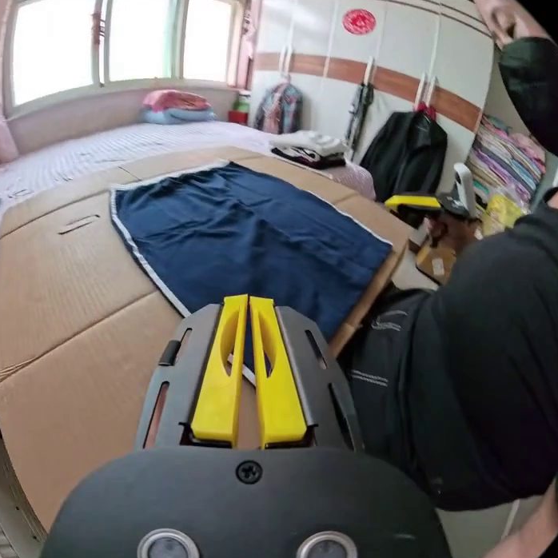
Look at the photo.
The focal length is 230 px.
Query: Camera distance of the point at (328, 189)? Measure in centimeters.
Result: 88.4 centimeters.
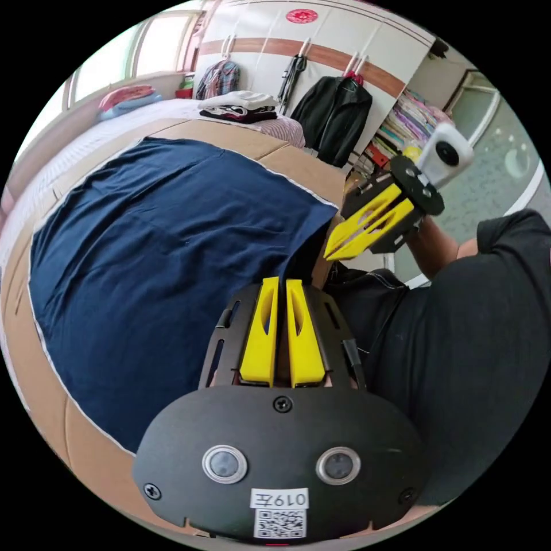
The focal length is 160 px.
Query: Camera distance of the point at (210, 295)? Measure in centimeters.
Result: 19.9 centimeters.
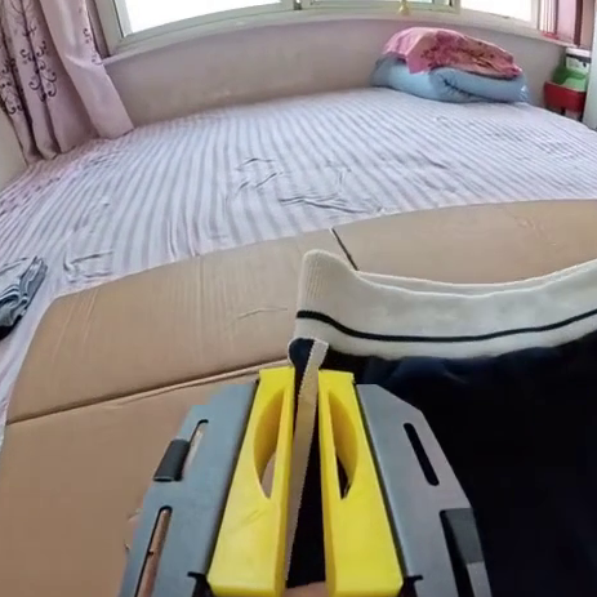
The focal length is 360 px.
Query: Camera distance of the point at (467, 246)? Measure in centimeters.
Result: 56.2 centimeters.
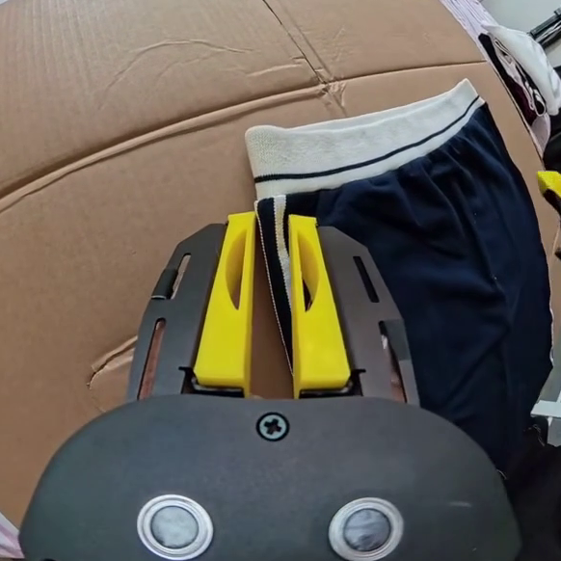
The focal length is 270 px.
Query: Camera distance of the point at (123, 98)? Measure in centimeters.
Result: 16.7 centimeters.
